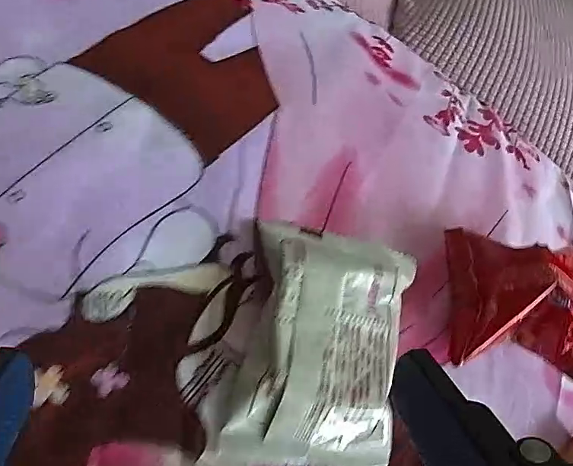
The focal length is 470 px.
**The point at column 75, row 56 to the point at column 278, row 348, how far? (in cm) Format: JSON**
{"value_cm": 14.7}

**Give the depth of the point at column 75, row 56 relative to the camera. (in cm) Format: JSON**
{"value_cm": 17.7}

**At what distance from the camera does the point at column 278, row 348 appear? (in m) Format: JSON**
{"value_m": 0.146}

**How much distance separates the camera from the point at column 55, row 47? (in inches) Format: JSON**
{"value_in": 6.9}

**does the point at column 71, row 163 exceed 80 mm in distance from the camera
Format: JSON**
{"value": true}

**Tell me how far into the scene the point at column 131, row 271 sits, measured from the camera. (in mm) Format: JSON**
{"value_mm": 151}

